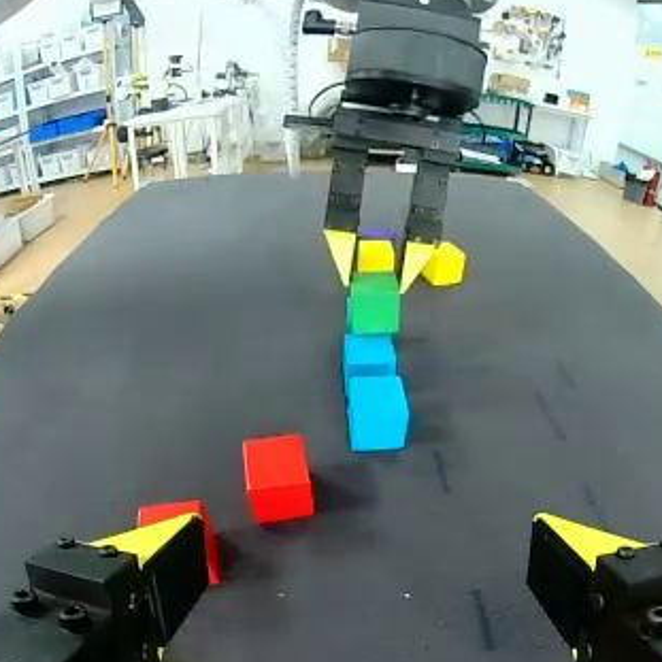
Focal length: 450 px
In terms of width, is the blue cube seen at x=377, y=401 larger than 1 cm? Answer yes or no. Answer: yes
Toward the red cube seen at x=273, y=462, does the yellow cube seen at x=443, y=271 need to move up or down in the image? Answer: down
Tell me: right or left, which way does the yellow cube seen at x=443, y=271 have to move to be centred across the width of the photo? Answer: left
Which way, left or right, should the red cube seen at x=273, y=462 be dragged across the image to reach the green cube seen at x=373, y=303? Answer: right
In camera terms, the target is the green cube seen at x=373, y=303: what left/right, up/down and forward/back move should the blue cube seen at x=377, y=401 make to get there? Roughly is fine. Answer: left: 0 cm; up: 6 cm; forward: 3 cm
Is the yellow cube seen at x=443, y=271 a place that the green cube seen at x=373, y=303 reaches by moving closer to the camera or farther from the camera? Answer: farther
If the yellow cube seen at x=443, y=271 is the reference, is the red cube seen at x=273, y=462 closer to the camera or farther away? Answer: closer
